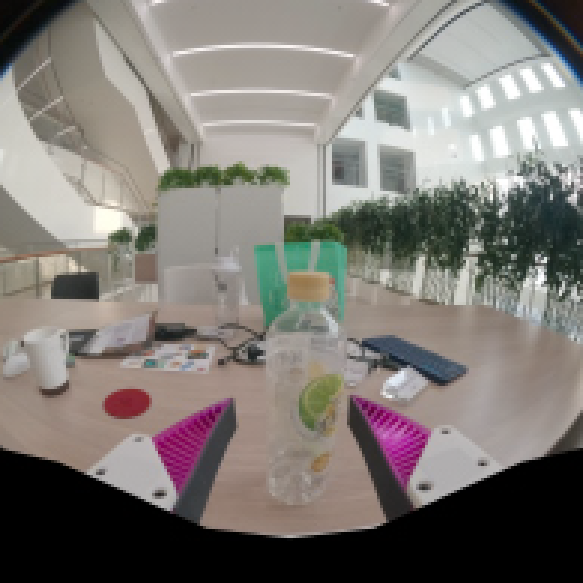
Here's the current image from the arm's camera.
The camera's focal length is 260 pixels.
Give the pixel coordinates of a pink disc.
(127, 405)
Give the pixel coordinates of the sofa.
not visible
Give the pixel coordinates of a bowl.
not in this picture
